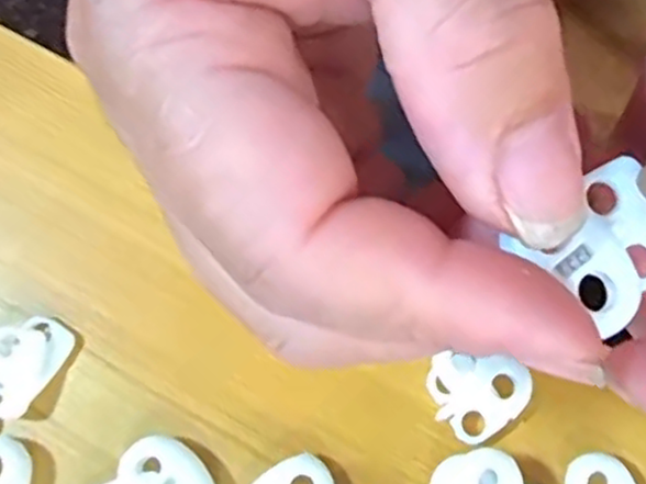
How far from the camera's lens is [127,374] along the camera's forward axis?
17.9cm

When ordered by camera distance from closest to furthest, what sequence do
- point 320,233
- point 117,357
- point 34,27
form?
1. point 320,233
2. point 117,357
3. point 34,27

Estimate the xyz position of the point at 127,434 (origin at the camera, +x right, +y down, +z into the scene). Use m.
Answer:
(-0.041, 0.040, 0.176)

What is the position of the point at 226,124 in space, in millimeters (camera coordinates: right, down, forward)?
(-11, -14, 91)

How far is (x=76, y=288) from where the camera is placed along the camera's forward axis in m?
0.184

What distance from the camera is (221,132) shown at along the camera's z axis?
0.299 feet

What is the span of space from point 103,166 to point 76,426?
0.059 meters

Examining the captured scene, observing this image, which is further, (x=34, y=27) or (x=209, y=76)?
(x=34, y=27)

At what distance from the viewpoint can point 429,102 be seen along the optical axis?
9.4 centimetres

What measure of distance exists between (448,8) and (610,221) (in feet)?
0.129

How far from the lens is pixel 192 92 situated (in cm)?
9.2

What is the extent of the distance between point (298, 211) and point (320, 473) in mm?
92

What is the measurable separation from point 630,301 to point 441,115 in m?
0.038

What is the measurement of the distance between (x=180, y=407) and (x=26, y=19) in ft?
2.456

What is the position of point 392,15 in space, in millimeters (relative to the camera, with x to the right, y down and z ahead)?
(9, -28, 93)

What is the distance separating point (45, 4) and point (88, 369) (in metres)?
0.733

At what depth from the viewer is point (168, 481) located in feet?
0.549

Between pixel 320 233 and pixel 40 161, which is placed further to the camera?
pixel 40 161

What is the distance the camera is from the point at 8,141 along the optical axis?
19.7 centimetres

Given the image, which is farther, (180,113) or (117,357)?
(117,357)

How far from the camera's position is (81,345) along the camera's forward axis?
18.1 cm

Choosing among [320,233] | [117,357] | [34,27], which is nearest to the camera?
[320,233]

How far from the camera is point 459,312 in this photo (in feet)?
0.301
